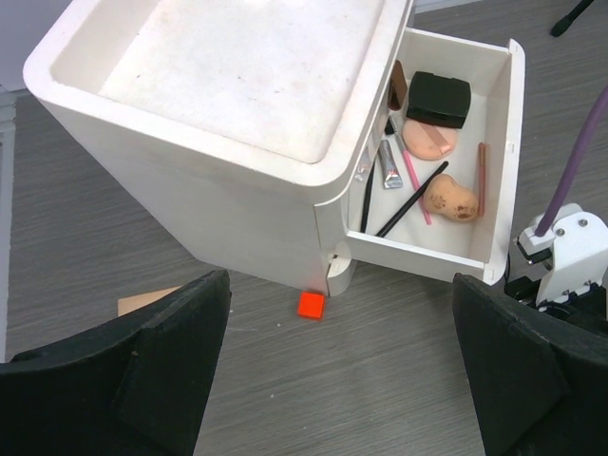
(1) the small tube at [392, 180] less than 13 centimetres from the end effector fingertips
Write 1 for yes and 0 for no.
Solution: 0
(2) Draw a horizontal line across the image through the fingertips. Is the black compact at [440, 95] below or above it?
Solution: above
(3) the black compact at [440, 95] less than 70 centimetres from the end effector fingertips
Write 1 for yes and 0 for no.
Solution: 1
